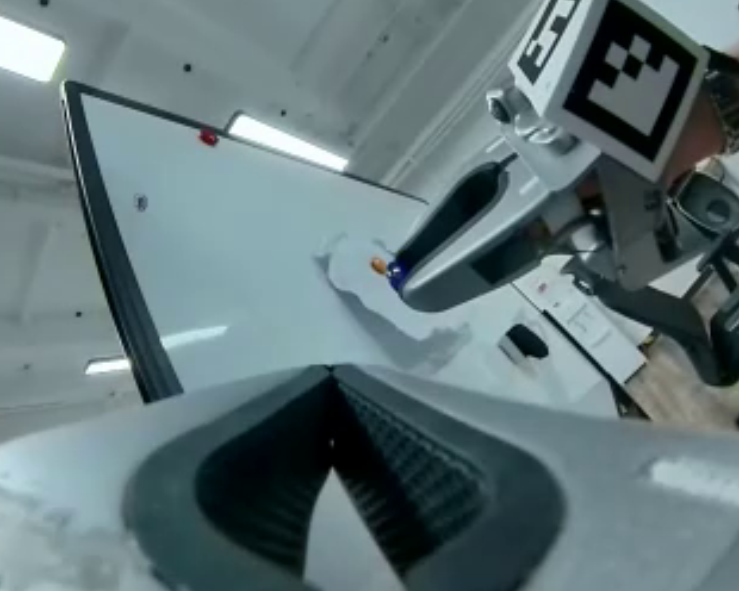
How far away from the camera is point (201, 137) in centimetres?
44.2

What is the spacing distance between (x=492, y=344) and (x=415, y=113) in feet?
12.043

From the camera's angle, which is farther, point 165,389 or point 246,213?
point 246,213

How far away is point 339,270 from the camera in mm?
426

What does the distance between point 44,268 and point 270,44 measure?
2809 millimetres

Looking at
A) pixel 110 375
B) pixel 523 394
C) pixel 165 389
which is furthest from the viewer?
pixel 110 375

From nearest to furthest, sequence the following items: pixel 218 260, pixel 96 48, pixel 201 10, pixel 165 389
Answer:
pixel 165 389 < pixel 218 260 < pixel 96 48 < pixel 201 10

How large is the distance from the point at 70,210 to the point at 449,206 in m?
3.128

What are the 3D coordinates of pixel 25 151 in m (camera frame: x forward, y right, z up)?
(1.634, -2.310, 0.802)

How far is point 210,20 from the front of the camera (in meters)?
1.869

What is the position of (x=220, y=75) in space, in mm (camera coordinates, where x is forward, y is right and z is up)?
(2303, -1174, 1699)

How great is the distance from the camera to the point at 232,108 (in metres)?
2.644

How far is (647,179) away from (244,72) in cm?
310.3

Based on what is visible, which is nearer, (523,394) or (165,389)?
(165,389)

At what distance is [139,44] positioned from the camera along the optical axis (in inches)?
65.93

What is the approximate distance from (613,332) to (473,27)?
331.4cm

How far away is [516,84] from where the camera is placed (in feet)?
0.550

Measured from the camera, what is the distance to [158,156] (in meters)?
0.337

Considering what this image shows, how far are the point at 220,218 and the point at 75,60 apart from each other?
2.419 meters

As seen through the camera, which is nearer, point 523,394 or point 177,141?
point 177,141

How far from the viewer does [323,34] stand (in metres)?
2.594

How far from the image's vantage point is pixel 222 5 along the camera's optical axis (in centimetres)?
183.1

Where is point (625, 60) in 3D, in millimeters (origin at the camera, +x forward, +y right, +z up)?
(112, 109, 86)
